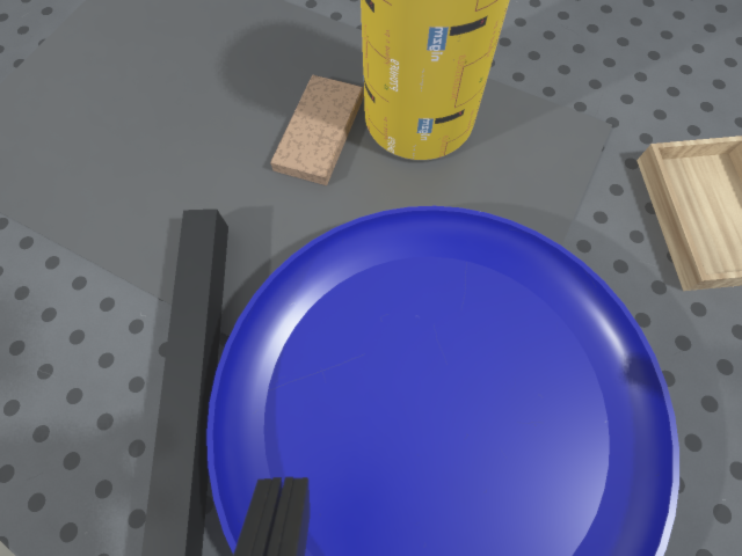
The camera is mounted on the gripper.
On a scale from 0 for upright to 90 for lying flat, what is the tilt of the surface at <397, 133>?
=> 0 deg.
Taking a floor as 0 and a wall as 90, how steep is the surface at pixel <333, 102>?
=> 0 deg.
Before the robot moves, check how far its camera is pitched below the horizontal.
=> 69 deg.
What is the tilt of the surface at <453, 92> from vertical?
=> 0 deg.
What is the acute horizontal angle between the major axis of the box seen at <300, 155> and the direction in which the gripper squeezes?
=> 70 deg.
